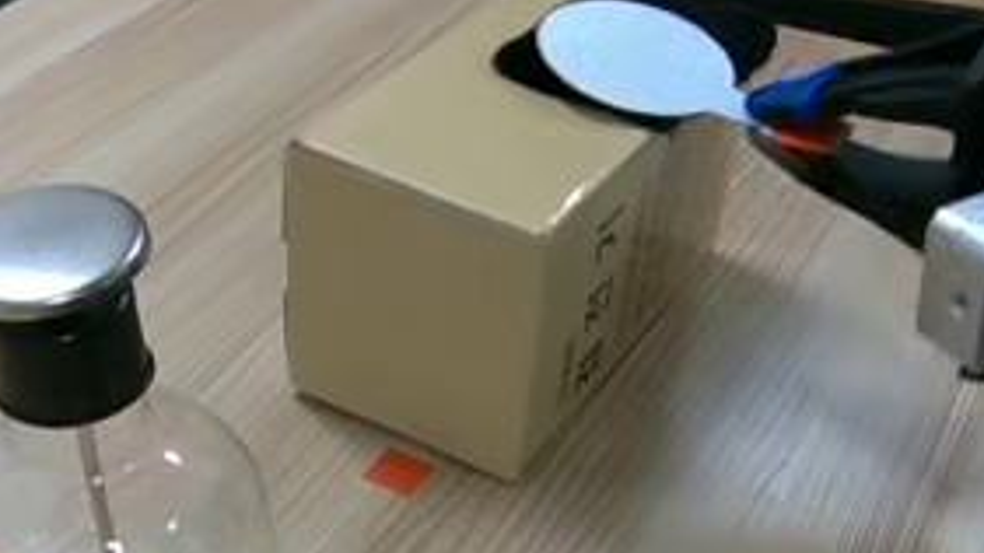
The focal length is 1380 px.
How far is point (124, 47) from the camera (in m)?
0.74
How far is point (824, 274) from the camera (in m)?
0.58
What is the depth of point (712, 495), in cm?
47.5
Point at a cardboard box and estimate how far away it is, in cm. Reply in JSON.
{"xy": [495, 236], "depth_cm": 42.5}
